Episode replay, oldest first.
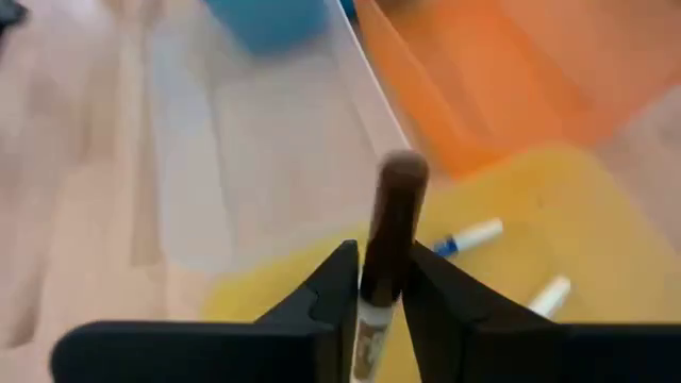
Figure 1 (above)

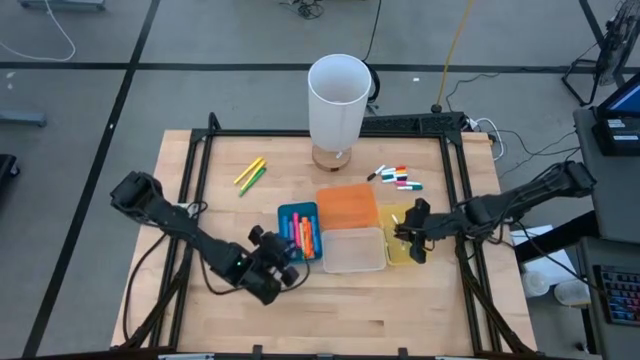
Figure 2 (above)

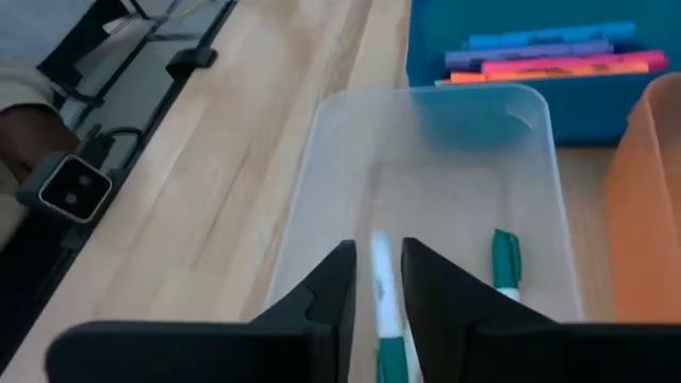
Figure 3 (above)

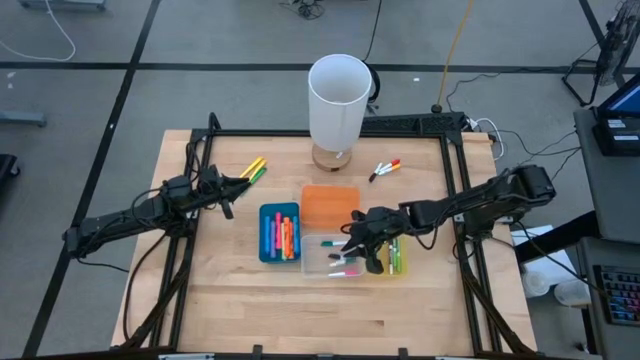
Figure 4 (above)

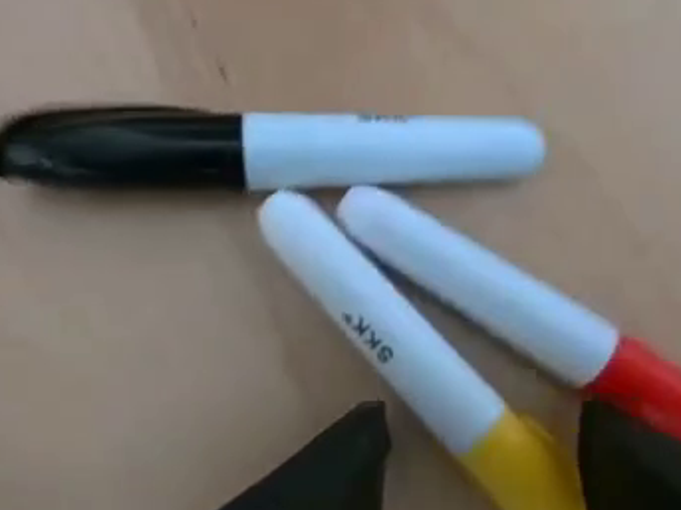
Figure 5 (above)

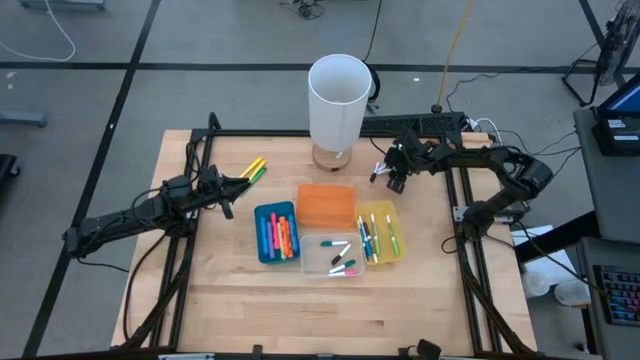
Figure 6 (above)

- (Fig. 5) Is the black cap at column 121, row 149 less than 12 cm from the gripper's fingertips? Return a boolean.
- True
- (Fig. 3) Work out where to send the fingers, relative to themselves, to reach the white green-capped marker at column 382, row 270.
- Approximately 1.4 cm right, 6.2 cm down and 8.5 cm forward.
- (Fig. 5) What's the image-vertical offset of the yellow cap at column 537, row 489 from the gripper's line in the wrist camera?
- Moving 0.5 cm down aligns it.
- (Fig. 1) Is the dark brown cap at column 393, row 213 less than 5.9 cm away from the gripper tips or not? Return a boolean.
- True
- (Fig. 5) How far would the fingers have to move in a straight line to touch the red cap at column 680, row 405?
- Something like 3.4 cm.
